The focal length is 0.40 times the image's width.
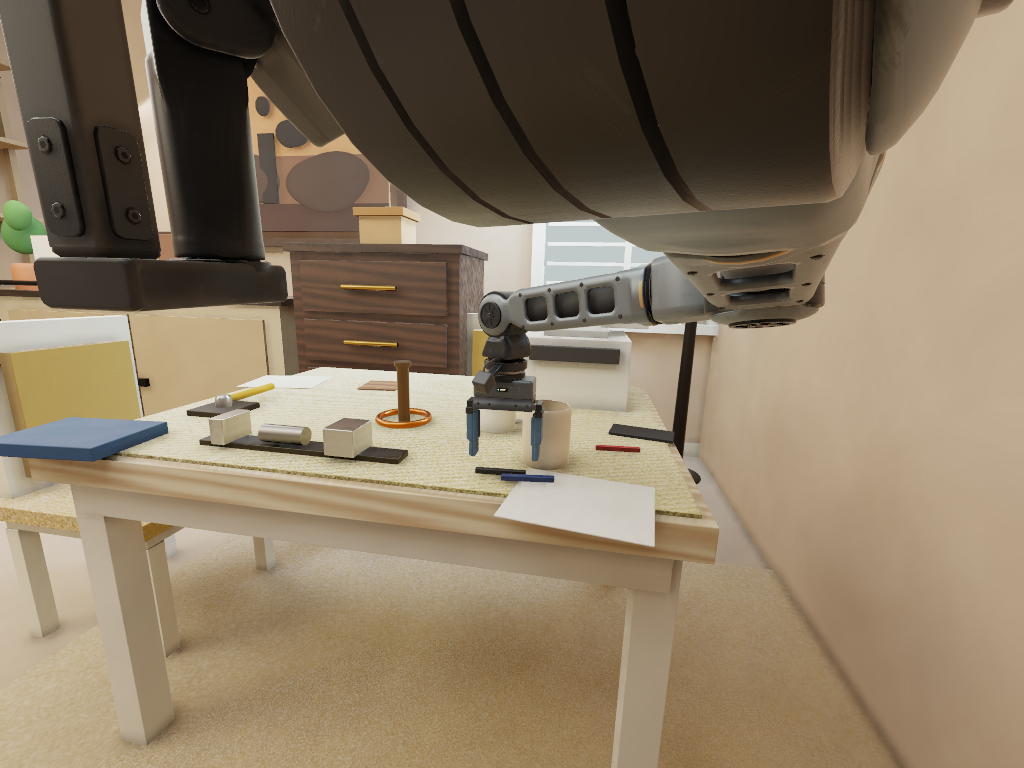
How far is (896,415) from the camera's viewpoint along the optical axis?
109.7 centimetres

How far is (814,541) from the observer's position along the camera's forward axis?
1438 millimetres

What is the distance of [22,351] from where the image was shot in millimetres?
1223

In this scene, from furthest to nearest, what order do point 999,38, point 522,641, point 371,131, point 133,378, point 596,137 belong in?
point 133,378, point 522,641, point 999,38, point 371,131, point 596,137

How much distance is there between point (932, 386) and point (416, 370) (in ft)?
6.125

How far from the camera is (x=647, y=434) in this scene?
980 millimetres

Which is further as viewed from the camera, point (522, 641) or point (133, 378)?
point (133, 378)

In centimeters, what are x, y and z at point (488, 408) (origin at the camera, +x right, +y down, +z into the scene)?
(-3.7, 3.9, 69.5)

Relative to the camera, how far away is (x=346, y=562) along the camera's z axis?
1690mm

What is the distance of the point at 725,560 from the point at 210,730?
1769mm

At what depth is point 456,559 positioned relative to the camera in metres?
0.750

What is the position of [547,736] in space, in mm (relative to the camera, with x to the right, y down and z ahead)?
(86, 849, 1052)

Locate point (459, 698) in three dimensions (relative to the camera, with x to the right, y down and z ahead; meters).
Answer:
(-0.137, 0.824, 1.143)

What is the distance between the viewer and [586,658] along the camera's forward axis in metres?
1.278

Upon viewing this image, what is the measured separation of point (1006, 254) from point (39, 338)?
2.385 m

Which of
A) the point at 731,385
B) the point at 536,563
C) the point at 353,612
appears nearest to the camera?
the point at 536,563

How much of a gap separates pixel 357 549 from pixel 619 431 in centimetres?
59.4

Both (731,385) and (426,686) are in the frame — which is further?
(731,385)

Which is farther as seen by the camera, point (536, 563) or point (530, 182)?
point (536, 563)

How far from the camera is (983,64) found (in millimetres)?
909

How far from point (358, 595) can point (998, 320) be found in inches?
71.89

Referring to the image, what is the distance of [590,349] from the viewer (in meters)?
1.151

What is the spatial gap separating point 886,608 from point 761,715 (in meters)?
0.414
